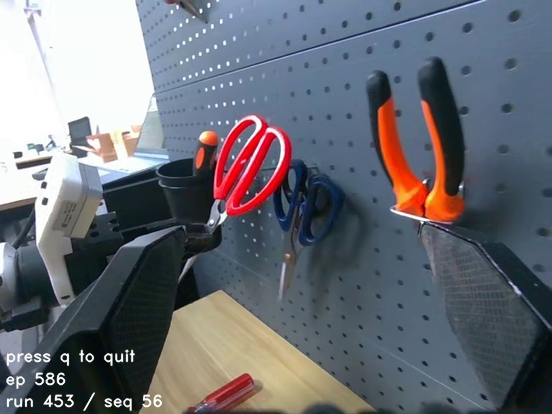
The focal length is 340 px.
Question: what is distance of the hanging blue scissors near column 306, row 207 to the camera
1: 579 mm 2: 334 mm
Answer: 2

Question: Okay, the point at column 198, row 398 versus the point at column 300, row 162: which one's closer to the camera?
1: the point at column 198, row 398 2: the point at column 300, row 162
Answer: 2

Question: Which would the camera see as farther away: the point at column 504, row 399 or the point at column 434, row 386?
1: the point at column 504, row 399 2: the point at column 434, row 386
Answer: 2

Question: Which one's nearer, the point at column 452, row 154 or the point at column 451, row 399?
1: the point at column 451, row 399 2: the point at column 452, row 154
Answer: 2

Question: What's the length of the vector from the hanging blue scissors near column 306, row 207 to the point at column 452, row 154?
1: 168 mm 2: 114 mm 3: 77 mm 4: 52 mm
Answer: 1

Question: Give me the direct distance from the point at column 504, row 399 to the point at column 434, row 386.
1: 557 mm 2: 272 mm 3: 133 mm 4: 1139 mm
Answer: 2

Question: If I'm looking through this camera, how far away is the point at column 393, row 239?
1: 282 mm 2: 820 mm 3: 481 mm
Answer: 1

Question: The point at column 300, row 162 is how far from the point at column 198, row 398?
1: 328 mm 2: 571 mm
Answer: 1

